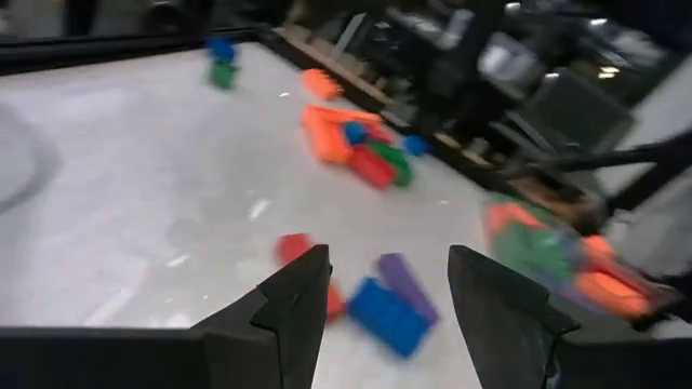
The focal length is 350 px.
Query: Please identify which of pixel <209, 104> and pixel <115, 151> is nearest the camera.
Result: pixel <115, 151>
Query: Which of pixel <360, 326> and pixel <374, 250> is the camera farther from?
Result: pixel <374, 250>
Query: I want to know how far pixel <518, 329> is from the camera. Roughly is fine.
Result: around 7cm
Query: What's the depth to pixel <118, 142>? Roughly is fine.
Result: around 30cm
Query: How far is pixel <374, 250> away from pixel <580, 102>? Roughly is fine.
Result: around 174cm
